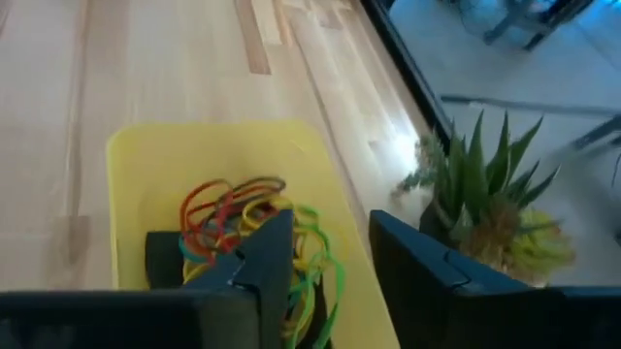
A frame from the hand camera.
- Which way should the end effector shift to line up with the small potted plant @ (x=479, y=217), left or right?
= right
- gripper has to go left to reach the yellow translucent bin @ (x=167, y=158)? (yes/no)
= Yes.
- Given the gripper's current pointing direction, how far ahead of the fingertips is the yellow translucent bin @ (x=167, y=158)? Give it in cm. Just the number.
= 9.0
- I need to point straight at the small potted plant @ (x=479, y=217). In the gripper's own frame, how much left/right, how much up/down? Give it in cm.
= 9.8 right; 4.2 down
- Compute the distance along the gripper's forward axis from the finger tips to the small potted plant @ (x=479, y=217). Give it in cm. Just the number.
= 8.2
